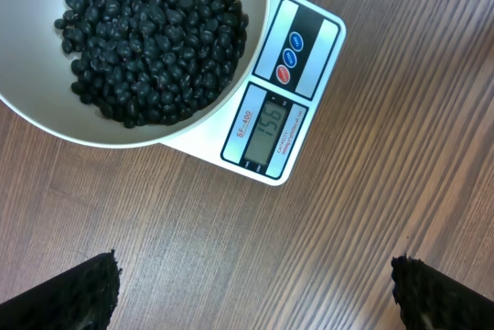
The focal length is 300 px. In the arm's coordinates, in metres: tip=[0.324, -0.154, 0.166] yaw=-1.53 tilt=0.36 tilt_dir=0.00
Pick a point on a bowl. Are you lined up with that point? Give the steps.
Bowl: pixel (19, 60)
Going straight down, the gripper lands at: (258, 185)
Error right in the picture ≈ -0.147 m
Error up in the picture ≈ 0.089 m
Picture right, in the arm's axes = (cos(yaw), sin(yaw)) = (cos(-1.53), sin(-1.53)) = (0.041, -0.999)
Picture up, in the arm's axes = (-sin(yaw), cos(yaw)) = (0.999, 0.041)
Move = error right · picture right + error up · picture up = -0.147 · (0.041, -0.999) + 0.089 · (0.999, 0.041) = (0.083, 0.151) m
New position = tip + move = (0.324, -0.154) + (0.083, 0.151) = (0.407, -0.003) m
Length of the move = √(0.083² + 0.151²) = 0.172 m
Lined up (within 0.02 m)? 0.172 ≥ 0.02, so no
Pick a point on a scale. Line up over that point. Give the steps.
Scale: pixel (249, 138)
Going straight down, the gripper lands at: (258, 185)
Error right in the picture ≈ -0.008 m
Error up in the picture ≈ 0.042 m
Picture right, in the arm's axes = (cos(yaw), sin(yaw)) = (cos(-1.53), sin(-1.53)) = (0.041, -0.999)
Picture up, in the arm's axes = (-sin(yaw), cos(yaw)) = (0.999, 0.041)
Move = error right · picture right + error up · picture up = -0.008 · (0.041, -0.999) + 0.042 · (0.999, 0.041) = (0.042, 0.010) m
New position = tip + move = (0.324, -0.154) + (0.042, 0.010) = (0.366, -0.144) m
Length of the move = √(0.042² + 0.010²) = 0.043 m
Lined up already (within 0.02 m)? 0.043 ≥ 0.02, so no
